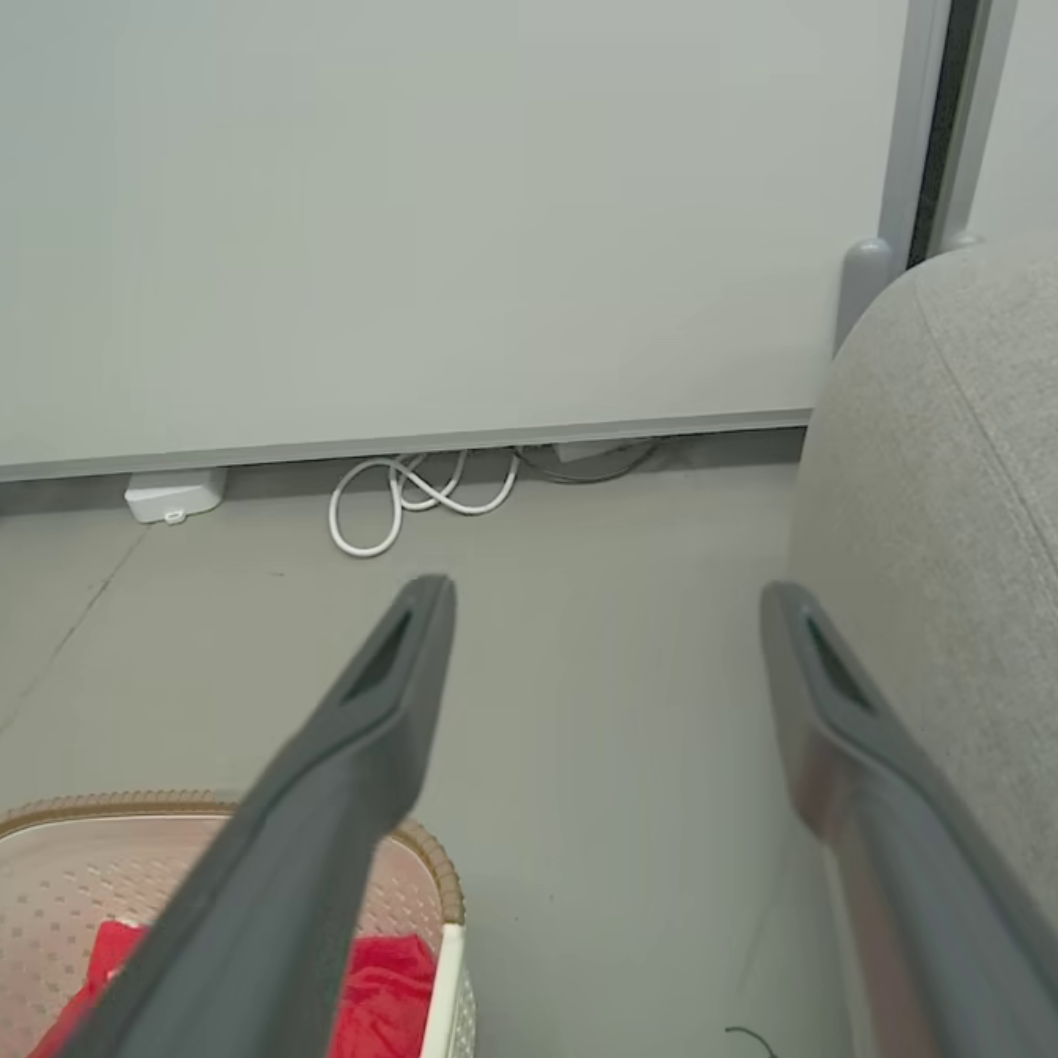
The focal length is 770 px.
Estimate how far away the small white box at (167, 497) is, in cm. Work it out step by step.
Physical size ≈ 10.0 cm
Edge pixels: (126, 500), (222, 494)
Apparent size = √((222 − 126)² + (500 − 494)²) = 96 px
Depth = focal length × physical size / apparent size = 770 × 10.0 / 96 = 80.2 cm
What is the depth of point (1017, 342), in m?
0.297
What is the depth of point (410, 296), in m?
0.673
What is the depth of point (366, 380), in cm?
72.9
